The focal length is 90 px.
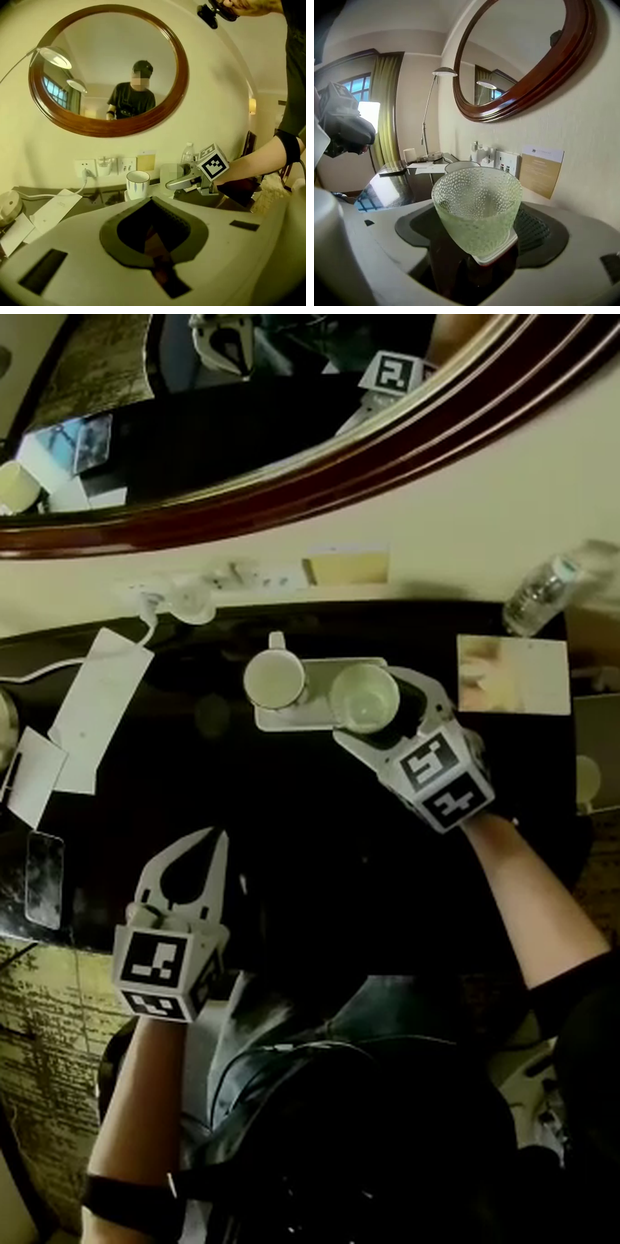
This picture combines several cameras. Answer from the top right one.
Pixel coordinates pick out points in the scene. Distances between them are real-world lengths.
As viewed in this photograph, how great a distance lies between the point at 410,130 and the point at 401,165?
815mm

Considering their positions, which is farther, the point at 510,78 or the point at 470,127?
the point at 470,127

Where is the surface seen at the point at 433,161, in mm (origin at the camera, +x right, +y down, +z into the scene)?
(-240, 61, 628)

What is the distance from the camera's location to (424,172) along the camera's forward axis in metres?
0.47

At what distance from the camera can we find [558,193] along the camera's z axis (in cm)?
12.8

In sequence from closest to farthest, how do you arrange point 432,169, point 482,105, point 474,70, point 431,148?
point 482,105
point 474,70
point 432,169
point 431,148

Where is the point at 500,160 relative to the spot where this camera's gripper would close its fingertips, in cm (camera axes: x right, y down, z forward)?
(10.4, -3.0, 17.7)

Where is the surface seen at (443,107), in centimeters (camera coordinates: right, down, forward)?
(-27.9, -52.2, 97.3)

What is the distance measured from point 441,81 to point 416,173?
4.217 feet

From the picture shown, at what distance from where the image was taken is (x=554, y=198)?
0.444ft

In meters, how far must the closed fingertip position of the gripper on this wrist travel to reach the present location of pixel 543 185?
0.18

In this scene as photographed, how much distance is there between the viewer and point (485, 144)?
0.35 m

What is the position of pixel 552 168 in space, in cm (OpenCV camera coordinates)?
(18.4, 3.3, 14.2)

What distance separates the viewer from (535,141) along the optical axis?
0.17 metres

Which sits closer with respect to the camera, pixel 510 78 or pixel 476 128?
pixel 510 78

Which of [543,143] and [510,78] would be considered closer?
[543,143]

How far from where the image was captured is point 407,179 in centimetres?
39.4

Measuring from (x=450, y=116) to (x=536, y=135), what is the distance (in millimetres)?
718

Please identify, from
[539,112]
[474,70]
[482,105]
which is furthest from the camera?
[474,70]

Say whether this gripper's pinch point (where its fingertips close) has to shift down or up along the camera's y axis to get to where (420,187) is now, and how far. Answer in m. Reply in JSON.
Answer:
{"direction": "down", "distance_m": 0.081}

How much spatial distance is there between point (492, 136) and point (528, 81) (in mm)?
203

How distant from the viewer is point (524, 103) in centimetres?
16.7

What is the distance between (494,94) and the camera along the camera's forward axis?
0.843 feet

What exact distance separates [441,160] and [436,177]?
0.785ft

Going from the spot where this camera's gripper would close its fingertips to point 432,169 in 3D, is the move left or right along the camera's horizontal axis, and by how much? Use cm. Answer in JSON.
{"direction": "left", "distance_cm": 20.4}

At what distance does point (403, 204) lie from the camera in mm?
239

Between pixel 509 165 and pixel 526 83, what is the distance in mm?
226
